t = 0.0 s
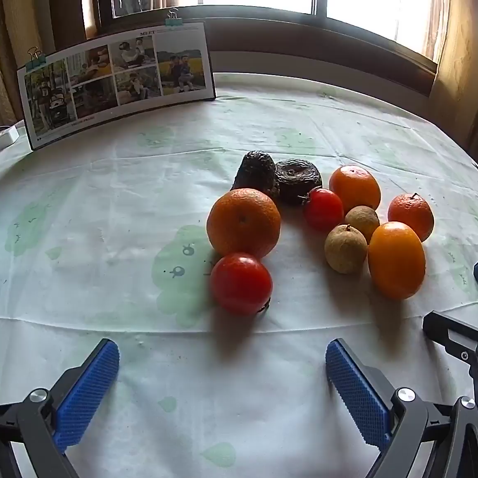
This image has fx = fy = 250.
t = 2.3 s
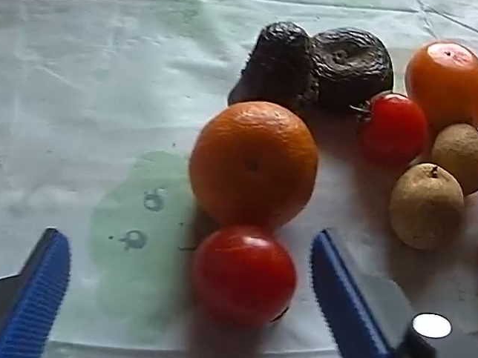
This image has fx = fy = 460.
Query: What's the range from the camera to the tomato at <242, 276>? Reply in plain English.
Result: The tomato at <242, 276> sits about 11.1 centimeters away.
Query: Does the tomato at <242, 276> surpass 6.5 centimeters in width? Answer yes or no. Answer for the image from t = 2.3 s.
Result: No
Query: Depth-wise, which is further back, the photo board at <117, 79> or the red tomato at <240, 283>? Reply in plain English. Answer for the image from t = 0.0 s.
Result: Looks like the photo board.
